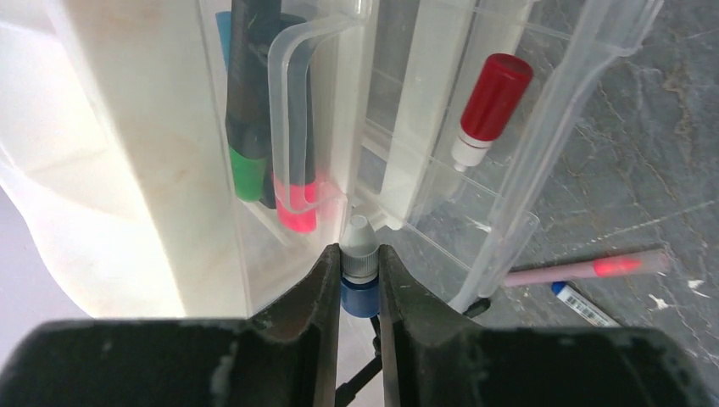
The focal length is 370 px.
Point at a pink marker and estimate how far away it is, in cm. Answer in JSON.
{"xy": [648, 262], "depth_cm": 21.4}
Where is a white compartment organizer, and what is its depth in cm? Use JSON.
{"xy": [165, 241], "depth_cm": 12.3}
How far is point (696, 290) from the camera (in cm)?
21.2
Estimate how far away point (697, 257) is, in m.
0.204
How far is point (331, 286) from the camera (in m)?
0.099
